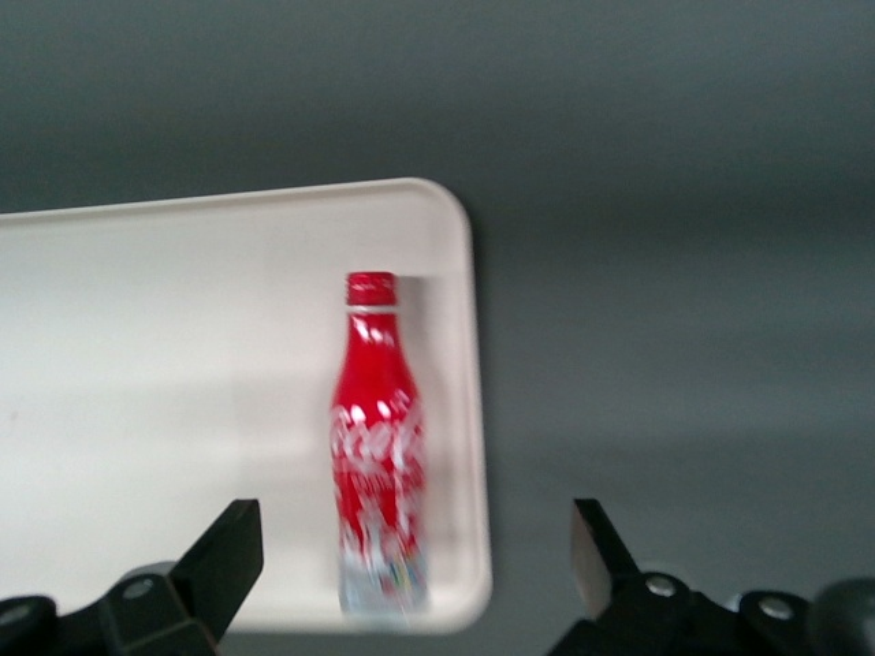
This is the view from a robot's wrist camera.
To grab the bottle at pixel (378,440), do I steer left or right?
To reach the bottle at pixel (378,440), the hand has to go left.
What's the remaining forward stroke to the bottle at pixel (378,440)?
The forward offset of the bottle at pixel (378,440) from the gripper's fingertips along the approach axis is 12.6 cm.
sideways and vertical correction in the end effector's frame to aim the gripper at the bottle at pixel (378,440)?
The in-plane displacement from the gripper axis to the bottle at pixel (378,440) amounts to 2.6 cm to the left and 2.3 cm down.
